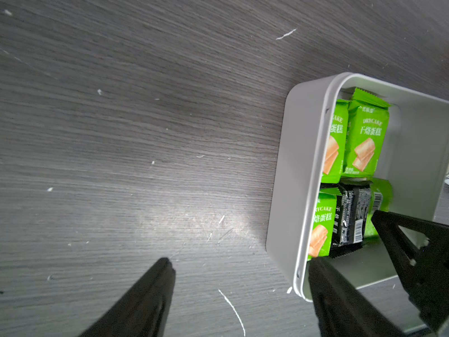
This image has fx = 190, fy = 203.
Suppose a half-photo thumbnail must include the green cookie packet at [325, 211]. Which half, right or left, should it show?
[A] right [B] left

A

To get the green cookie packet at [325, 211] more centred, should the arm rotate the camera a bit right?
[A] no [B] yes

B

